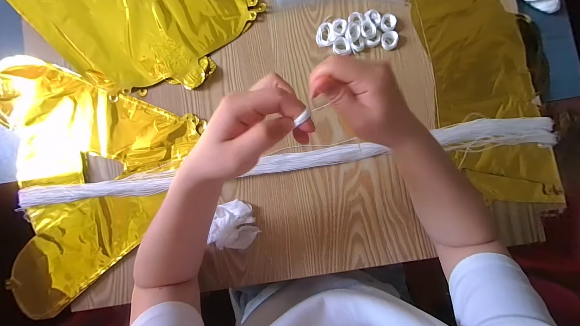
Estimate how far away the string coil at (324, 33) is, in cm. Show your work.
Edge pixels: (325, 22), (325, 46)
Actual size ≈ 3.9 cm
Apparent size = 46 − 22 = 24 px
Focal length ≈ 250 px
Distance from the camera = focal length × actual size ÷ apparent size = 250 × 3.9 ÷ 24 = 40.6 cm
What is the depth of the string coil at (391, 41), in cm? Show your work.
Edge pixels: (390, 31), (390, 50)
Actual size ≈ 3.1 cm
Apparent size = 50 − 31 = 19 px
Distance from the camera = focal length × actual size ÷ apparent size = 250 × 3.1 ÷ 19 = 40.8 cm
